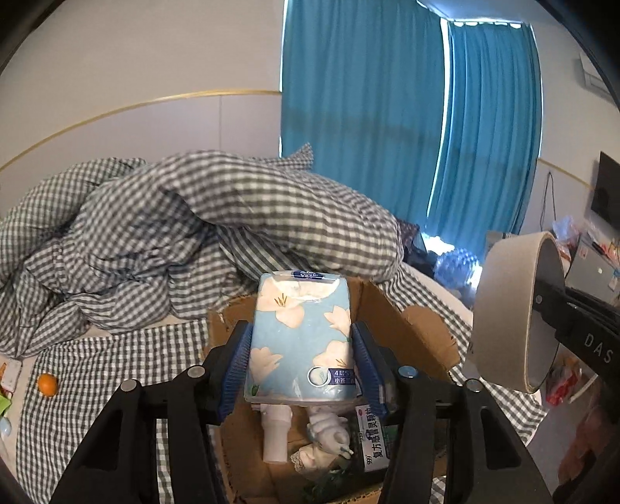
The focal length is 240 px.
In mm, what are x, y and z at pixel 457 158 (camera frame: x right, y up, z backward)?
(1426, 977, -1686)

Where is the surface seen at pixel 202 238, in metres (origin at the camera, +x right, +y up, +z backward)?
(-0.201, 0.055, -0.458)

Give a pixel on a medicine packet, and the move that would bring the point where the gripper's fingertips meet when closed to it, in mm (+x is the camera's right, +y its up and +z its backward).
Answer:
(372, 434), offset (85, -164, -92)

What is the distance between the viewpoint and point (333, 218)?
0.375 metres

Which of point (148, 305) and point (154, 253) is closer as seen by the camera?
point (154, 253)

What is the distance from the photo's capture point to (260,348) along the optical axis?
108 millimetres

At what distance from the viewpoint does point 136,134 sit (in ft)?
2.847

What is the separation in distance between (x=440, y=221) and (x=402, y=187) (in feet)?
1.996

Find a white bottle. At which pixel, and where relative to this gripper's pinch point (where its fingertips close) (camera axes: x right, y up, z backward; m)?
[274,435], offset (-0.035, -0.194, -0.131)

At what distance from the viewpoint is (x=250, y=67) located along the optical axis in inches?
36.23

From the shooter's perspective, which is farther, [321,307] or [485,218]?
[485,218]

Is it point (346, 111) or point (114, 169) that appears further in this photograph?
point (346, 111)

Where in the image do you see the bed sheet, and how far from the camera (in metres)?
(116, 360), 0.361 metres

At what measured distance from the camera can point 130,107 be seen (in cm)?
77.3

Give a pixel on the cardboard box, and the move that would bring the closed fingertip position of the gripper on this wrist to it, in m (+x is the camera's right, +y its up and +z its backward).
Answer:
(410, 329), offset (0.142, -0.048, -0.149)

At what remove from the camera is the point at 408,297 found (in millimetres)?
541

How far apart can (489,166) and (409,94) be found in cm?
90.7

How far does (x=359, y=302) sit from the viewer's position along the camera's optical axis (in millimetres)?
396

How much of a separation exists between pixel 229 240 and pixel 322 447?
1.267 ft

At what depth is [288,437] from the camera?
283mm

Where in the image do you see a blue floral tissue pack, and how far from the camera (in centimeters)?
(302, 337), 11.2 centimeters

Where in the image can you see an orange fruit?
(48,384)

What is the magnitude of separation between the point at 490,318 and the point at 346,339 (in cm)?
6.8
